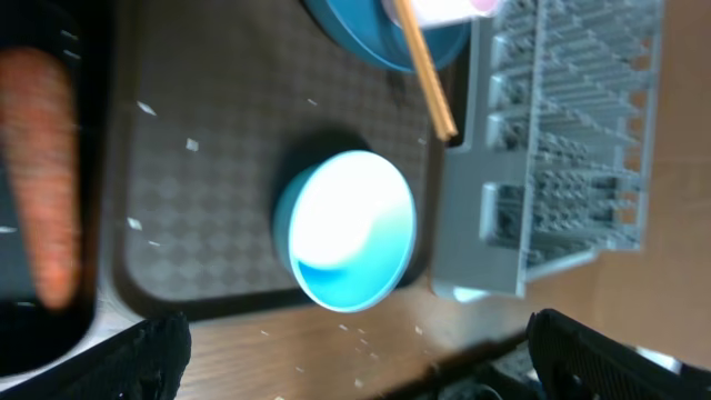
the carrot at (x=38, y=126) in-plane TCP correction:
147mm left and 31mm up
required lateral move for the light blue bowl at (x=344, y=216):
Left
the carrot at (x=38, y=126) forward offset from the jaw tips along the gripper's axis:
92mm
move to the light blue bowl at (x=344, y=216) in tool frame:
11mm left, 79mm down and 208mm forward
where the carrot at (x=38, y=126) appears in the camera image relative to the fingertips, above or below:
Above
